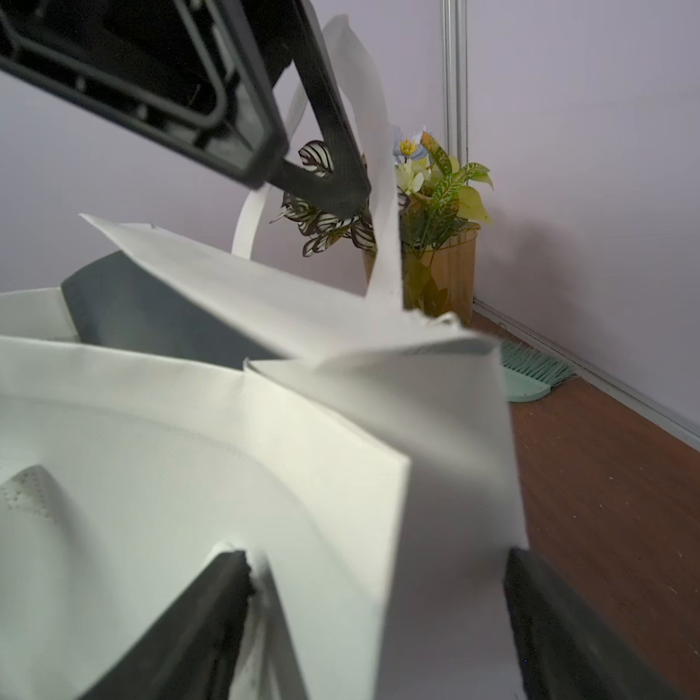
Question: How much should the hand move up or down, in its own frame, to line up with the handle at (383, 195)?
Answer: The handle at (383, 195) is 0.070 m up.

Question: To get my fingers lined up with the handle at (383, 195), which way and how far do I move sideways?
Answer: Close to 0.009 m to the right.

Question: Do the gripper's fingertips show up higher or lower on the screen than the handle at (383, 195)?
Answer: The gripper's fingertips are lower in the photo.

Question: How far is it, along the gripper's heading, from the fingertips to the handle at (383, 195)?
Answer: The handle at (383, 195) is 0.102 m ahead.

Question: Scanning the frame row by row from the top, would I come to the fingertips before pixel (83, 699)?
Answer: Yes.

